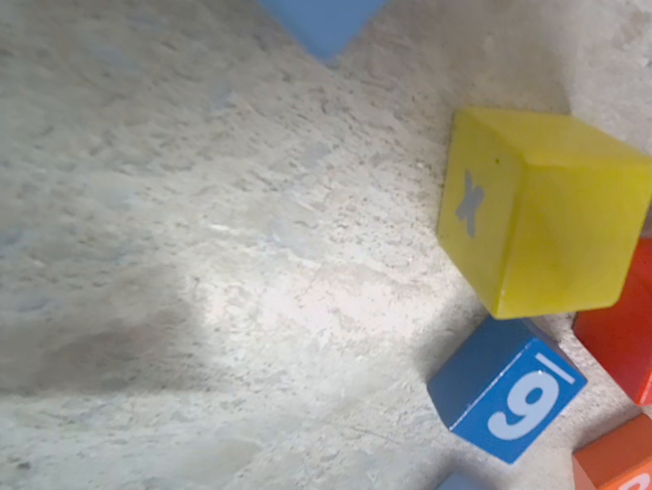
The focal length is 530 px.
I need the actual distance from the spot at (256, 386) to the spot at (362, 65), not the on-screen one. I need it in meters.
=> 0.067 m
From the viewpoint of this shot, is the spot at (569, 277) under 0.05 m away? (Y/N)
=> N
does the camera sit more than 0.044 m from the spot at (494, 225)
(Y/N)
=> Y
